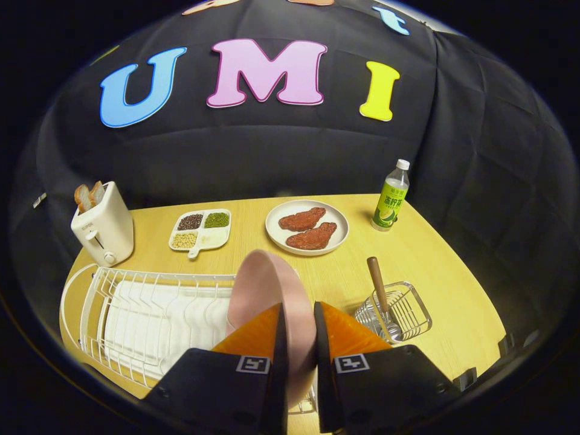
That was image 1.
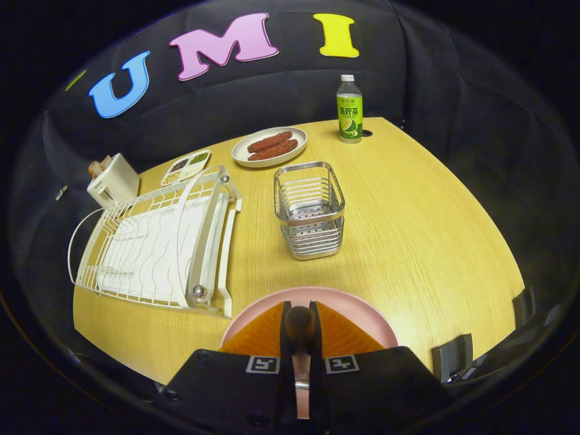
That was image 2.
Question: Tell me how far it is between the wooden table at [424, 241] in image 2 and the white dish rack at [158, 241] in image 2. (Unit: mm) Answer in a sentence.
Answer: That's roughly 485 mm.

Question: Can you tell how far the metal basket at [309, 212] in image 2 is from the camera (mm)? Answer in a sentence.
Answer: It's 306 mm away.

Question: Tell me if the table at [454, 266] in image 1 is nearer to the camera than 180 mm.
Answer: No

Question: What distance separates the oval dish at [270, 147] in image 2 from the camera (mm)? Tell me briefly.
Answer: 456 mm, roughly.

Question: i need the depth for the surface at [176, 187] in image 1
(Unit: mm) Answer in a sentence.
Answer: It's 558 mm away.

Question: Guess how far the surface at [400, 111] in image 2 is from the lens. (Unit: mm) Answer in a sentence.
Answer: The depth is 642 mm.

